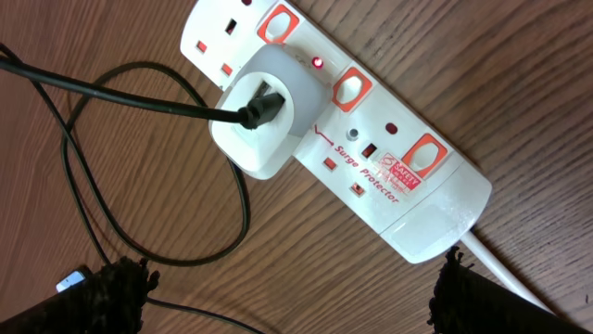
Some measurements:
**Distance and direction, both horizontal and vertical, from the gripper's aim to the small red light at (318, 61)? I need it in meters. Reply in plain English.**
The horizontal and vertical correction to target the small red light at (318, 61) is 0.013 meters to the right and 0.054 meters up.

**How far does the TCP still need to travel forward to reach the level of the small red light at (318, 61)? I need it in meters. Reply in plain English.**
The small red light at (318, 61) lies ahead of the gripper tips, along the gripper axis, by 0.102 meters.

